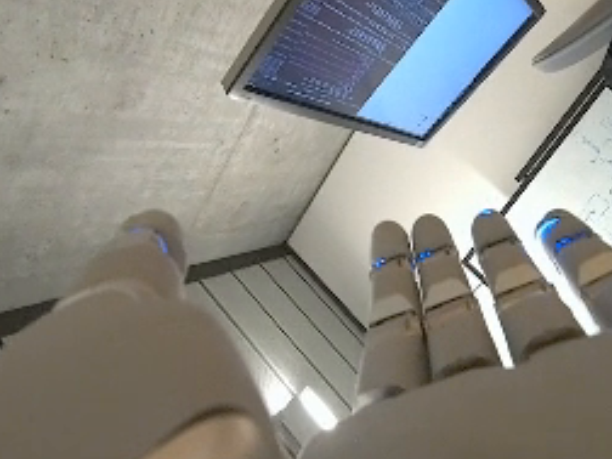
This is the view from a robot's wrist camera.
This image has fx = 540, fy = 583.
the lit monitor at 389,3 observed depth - 31.9 in.
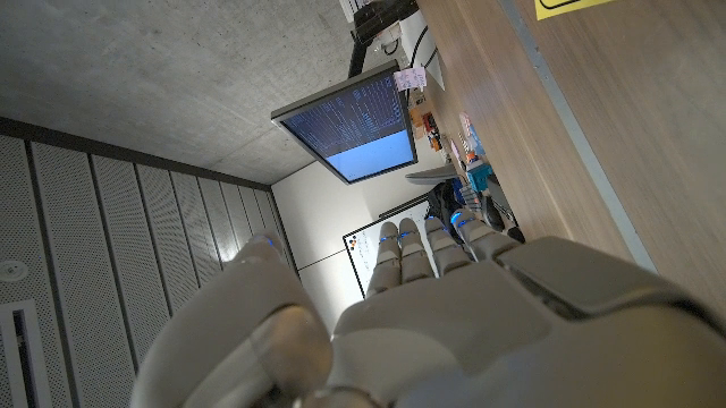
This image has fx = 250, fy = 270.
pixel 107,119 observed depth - 48.4 in.
